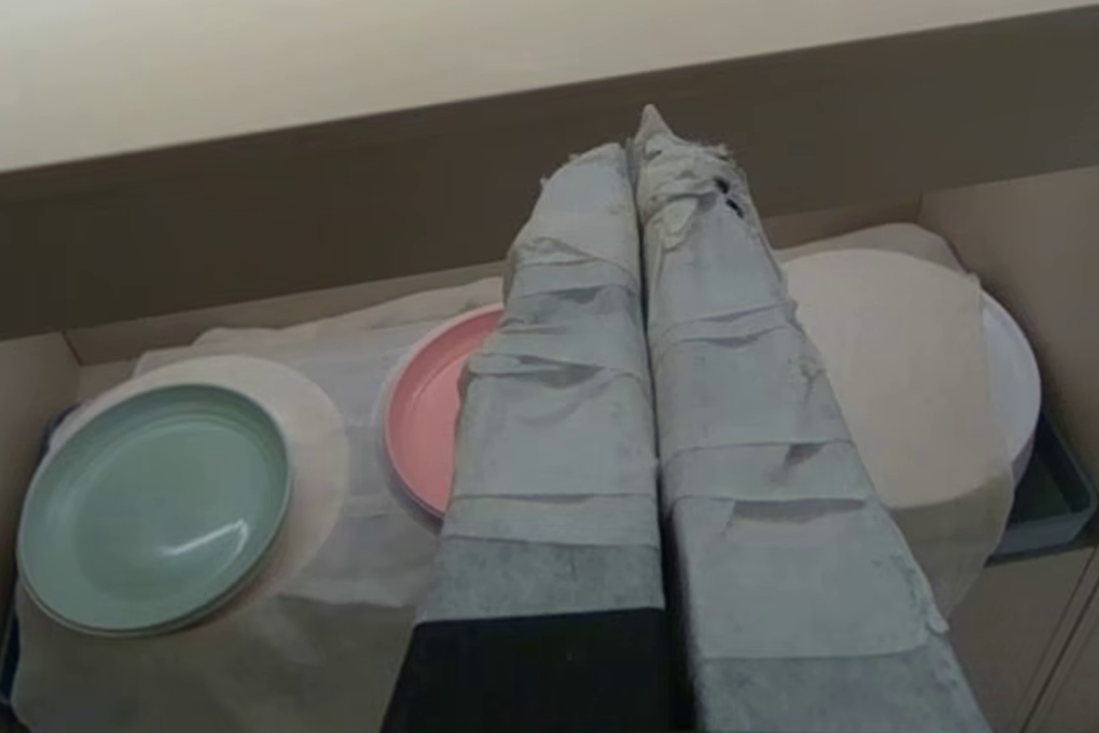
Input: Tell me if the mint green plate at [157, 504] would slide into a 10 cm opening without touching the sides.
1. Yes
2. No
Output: 2.
